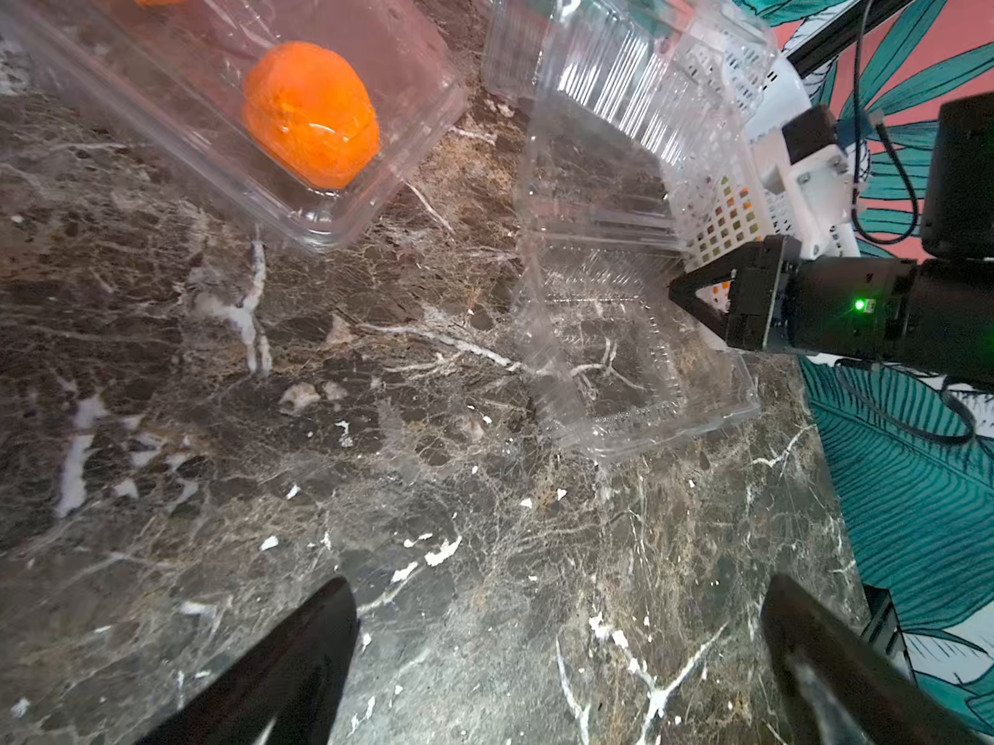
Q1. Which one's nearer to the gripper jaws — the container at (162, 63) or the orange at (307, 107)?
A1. The orange

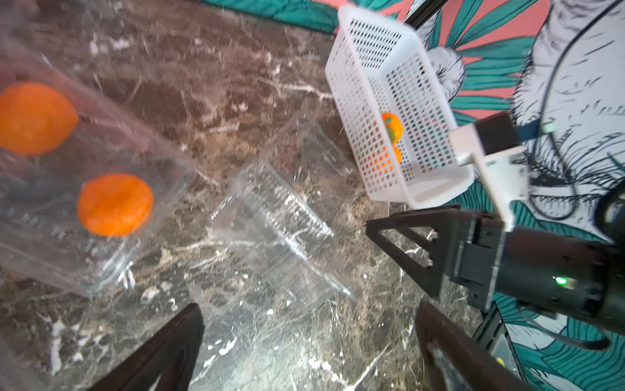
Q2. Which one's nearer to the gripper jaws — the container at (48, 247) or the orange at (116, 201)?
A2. The orange

